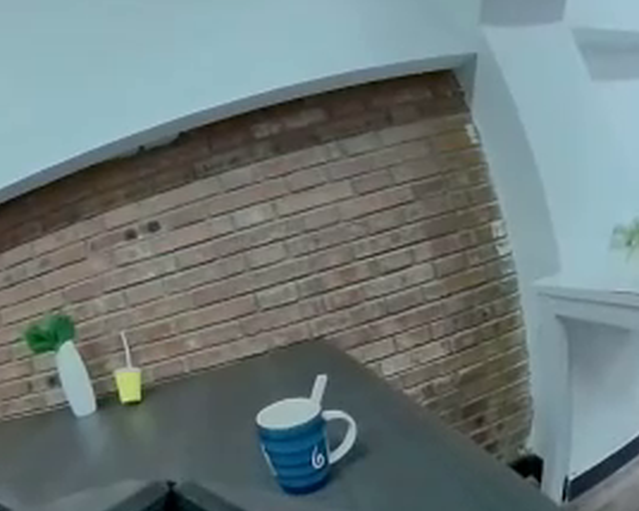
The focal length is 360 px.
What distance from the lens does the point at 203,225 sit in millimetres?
990

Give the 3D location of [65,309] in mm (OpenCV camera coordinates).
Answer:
(-731, 147, 864)

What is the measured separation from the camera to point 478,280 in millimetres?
1213

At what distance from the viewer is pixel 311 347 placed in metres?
0.980

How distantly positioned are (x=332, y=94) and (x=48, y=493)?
1.227 metres

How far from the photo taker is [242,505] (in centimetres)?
8.4

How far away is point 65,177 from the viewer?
34.75 inches

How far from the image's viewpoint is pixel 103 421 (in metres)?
0.684

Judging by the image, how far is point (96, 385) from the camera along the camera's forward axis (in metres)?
0.875

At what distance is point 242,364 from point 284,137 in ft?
2.176

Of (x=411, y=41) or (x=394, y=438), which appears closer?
(x=394, y=438)

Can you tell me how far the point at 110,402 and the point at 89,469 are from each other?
1.273 feet

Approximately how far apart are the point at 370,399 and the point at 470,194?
855 millimetres

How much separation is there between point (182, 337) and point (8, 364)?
0.594m

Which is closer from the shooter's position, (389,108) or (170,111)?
(170,111)

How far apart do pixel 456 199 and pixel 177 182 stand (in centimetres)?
85.6

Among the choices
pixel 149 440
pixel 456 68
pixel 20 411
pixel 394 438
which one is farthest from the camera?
pixel 456 68

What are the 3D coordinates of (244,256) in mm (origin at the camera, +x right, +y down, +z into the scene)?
(-208, 1, 1017)

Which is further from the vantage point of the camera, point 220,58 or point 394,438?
point 220,58

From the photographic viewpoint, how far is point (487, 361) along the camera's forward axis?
4.002 ft

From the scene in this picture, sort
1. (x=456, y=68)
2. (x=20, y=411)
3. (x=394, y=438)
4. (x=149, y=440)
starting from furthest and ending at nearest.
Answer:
(x=456, y=68), (x=20, y=411), (x=149, y=440), (x=394, y=438)

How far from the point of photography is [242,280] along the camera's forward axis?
1012 millimetres

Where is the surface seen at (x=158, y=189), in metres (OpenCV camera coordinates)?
(-0.445, -0.201, 0.960)
